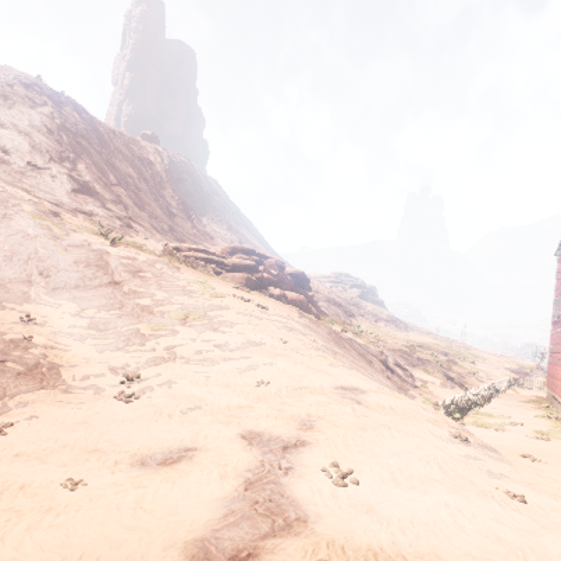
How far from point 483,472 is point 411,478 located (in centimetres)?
240

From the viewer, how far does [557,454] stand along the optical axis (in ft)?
44.3

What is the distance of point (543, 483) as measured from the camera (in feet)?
32.6

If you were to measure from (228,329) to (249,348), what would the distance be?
1606 millimetres

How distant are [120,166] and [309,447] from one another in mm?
49900

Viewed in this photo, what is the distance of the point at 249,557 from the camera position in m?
5.36

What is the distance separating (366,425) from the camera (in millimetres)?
10133

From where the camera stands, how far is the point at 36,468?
25.7 feet

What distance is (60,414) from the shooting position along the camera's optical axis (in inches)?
399

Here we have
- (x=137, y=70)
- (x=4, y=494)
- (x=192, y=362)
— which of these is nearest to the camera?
(x=4, y=494)

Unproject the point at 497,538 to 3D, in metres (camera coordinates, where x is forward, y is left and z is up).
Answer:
(6.12, -3.36, -3.98)

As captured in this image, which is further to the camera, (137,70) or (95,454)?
(137,70)

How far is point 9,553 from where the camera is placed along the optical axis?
17.7ft

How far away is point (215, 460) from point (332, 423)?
308 cm

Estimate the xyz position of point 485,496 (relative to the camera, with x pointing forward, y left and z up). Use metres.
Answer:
(7.52, -3.82, -4.03)

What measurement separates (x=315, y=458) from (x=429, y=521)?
253cm

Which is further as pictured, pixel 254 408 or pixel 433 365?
pixel 433 365

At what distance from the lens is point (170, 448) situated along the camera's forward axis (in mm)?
8429

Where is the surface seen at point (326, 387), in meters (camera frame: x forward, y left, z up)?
(12.14, -1.31, -3.06)

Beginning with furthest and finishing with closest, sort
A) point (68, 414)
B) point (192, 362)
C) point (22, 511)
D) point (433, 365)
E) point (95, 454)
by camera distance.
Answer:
point (433, 365) > point (192, 362) > point (68, 414) > point (95, 454) > point (22, 511)

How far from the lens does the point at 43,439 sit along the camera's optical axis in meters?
8.98

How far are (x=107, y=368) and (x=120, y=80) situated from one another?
8476cm

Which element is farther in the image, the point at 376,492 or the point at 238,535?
the point at 376,492
